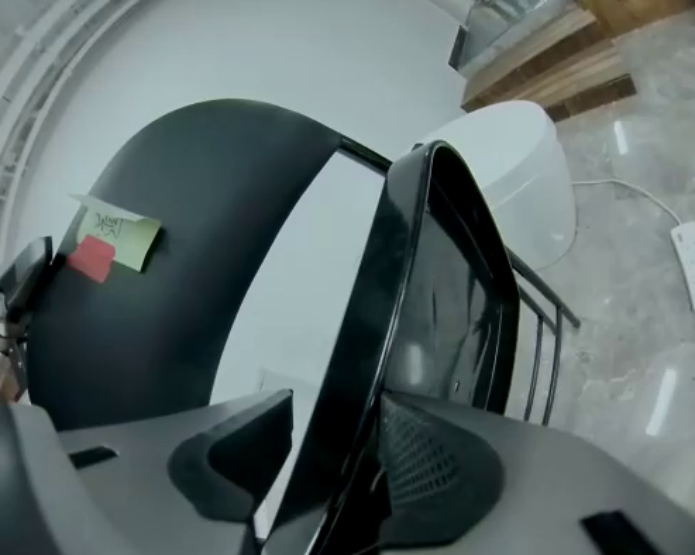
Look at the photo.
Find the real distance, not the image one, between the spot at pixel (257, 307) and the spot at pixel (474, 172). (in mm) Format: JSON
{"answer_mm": 940}
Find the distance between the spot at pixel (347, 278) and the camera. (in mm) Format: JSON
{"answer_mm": 1019}
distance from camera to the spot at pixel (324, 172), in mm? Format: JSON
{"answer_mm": 959}
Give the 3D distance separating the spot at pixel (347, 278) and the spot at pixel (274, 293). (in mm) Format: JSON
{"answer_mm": 351}
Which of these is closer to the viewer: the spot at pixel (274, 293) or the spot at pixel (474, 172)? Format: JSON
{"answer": "spot at pixel (474, 172)"}
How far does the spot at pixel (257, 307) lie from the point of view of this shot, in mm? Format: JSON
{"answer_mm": 906}
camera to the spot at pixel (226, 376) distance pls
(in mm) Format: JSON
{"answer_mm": 875}
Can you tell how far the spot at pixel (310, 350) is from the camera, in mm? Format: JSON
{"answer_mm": 988}
